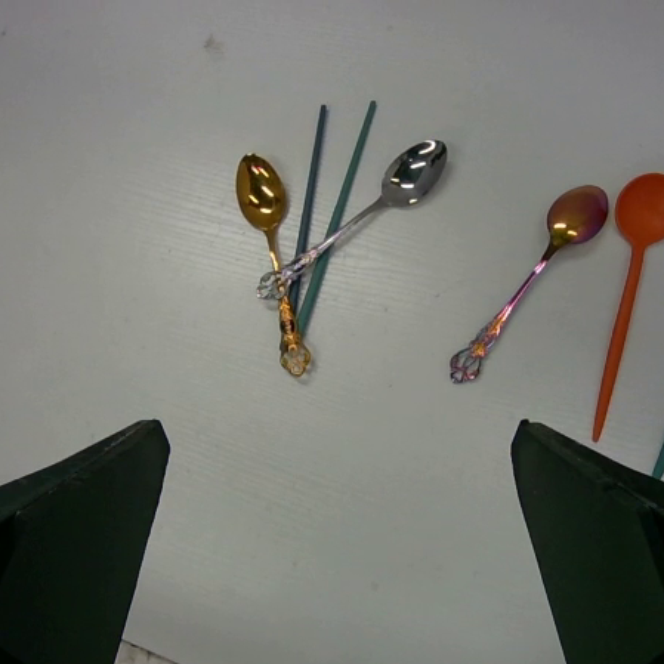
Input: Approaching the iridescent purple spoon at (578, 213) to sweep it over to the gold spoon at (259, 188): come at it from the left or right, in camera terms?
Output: right
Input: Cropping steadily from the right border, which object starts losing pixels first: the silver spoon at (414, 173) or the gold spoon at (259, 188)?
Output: the silver spoon
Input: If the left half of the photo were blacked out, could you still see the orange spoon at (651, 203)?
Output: yes
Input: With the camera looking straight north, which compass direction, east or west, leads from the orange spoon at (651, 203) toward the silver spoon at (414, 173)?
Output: west
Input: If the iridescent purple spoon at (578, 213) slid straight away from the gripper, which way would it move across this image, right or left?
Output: right
